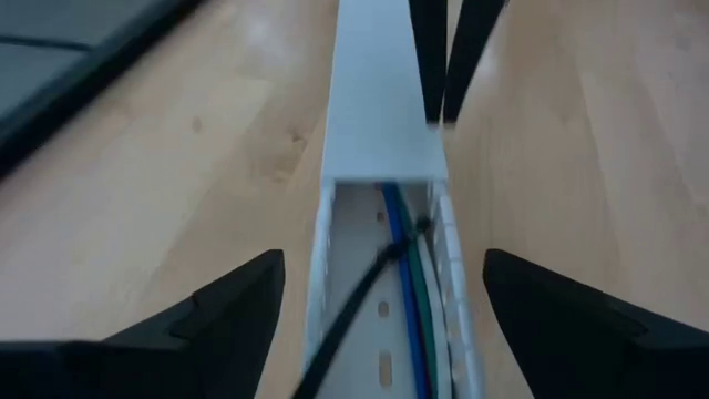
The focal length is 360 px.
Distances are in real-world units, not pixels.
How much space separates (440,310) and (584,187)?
116 millimetres

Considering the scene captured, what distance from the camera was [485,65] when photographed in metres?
0.27

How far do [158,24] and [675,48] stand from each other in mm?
426

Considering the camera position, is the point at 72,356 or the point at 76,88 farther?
the point at 76,88

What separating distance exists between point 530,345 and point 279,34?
12.01 inches

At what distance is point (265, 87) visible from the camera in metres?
0.26

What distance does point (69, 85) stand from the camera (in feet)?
0.82

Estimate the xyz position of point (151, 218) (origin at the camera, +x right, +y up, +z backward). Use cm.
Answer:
(-11.0, -0.9, -19.1)

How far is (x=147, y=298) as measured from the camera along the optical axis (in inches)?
6.41

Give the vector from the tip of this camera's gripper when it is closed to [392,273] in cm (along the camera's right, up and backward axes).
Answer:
(0.6, -1.2, -5.1)

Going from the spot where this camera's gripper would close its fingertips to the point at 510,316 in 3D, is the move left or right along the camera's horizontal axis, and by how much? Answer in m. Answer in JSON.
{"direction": "right", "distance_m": 0.030}

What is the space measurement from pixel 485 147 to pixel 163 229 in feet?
0.61

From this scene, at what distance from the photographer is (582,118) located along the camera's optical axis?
231 mm

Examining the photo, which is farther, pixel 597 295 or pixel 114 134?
pixel 114 134

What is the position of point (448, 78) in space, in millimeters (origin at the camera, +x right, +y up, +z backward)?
(27, 37, -106)

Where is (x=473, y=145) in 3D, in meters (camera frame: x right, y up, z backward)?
(0.071, 0.035, -0.218)

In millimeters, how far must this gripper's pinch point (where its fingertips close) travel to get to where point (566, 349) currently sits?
50

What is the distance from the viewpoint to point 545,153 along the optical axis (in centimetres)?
21.2

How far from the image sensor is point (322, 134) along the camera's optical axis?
22.8 centimetres

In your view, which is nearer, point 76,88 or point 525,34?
point 76,88

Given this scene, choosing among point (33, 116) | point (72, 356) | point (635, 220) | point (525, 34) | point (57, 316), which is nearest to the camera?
point (72, 356)

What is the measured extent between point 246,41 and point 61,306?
236mm

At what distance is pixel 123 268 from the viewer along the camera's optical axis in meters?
0.17

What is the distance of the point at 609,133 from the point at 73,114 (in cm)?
35.9

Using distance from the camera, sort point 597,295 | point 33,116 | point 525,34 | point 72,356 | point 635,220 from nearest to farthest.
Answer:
point 72,356 → point 597,295 → point 635,220 → point 33,116 → point 525,34

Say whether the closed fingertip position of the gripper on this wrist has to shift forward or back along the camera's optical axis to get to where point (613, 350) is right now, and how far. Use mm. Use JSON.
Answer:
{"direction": "back", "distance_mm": 47}

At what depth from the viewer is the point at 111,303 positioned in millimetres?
162
